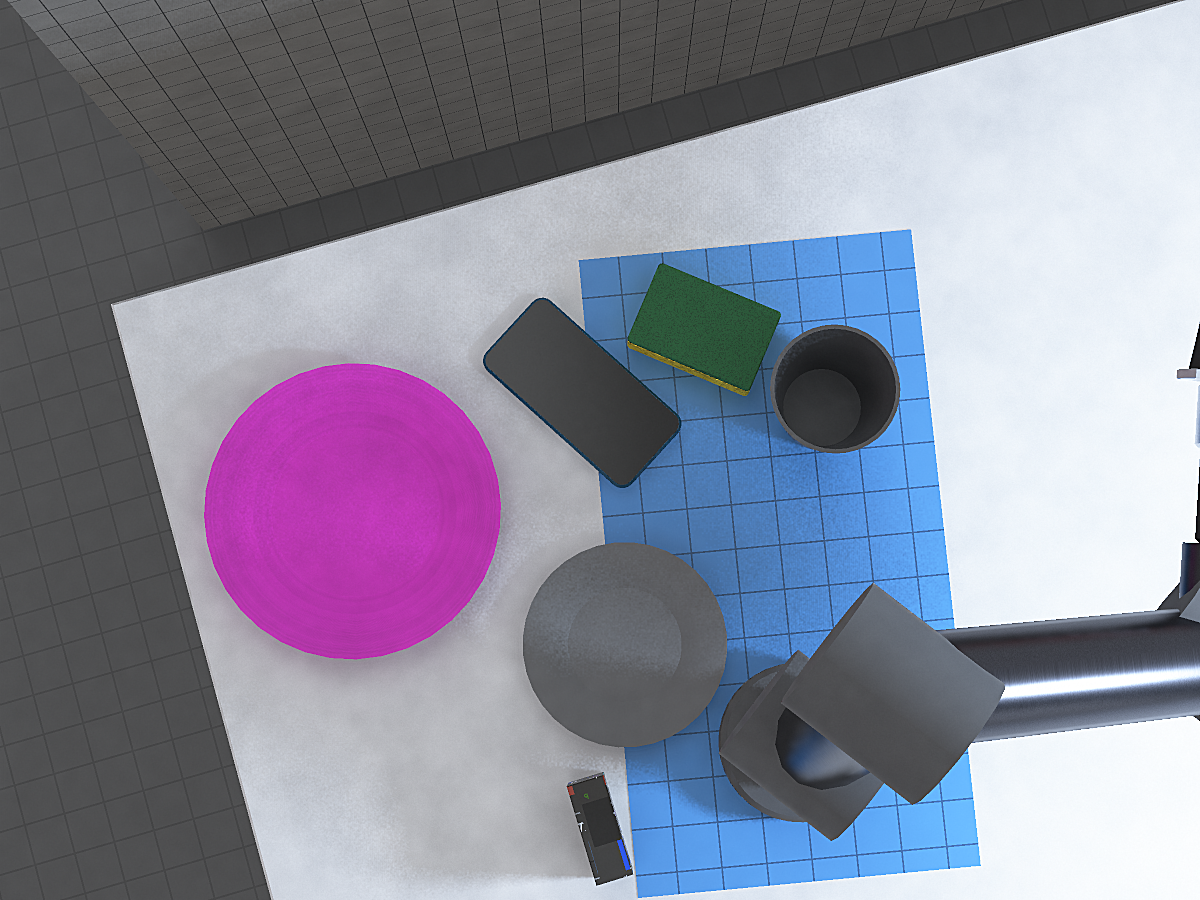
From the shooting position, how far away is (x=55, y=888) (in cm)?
249.2

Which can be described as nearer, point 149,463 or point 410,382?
point 410,382

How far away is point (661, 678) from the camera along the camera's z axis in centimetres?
170.4

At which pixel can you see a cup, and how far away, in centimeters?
[835,389], 172.6 centimeters

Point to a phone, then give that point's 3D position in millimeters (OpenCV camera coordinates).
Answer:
[582,392], at (-13, -42, 1723)

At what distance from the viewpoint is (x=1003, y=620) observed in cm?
171.2

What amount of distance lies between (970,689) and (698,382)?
49.2cm

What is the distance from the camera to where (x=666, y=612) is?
170.9 centimetres

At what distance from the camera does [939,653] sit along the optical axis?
1.303m

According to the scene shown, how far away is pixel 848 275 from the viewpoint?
1740 millimetres

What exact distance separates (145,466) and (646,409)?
3.209ft

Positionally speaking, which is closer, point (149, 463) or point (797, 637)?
point (797, 637)

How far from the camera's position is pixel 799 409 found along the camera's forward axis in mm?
1725

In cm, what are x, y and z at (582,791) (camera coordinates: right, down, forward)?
(-1.2, 23.7, 161.9)

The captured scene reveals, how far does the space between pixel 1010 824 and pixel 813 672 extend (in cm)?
46.4

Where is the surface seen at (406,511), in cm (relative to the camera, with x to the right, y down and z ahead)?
(-14.3, 4.5, 171.8)

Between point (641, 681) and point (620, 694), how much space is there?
0.018 m

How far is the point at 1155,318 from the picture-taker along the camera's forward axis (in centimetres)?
173.6
